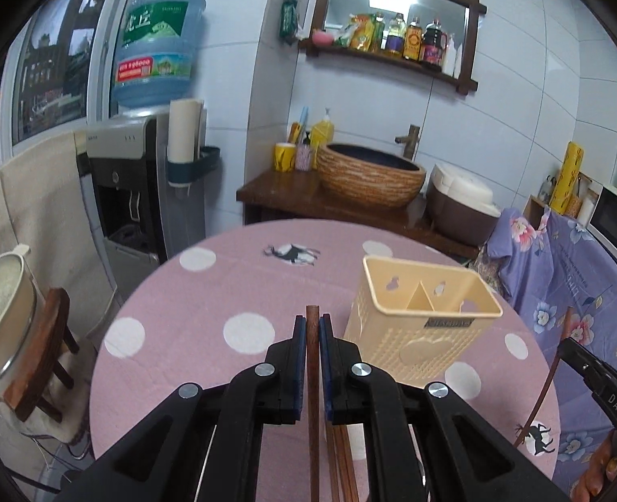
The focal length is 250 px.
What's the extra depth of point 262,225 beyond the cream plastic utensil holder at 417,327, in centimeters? 38.2
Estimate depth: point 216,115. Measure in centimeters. 68.4
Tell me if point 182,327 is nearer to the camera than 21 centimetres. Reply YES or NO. NO.
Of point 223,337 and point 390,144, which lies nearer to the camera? point 223,337
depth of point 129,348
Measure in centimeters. 25.0
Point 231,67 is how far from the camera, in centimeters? 58.8
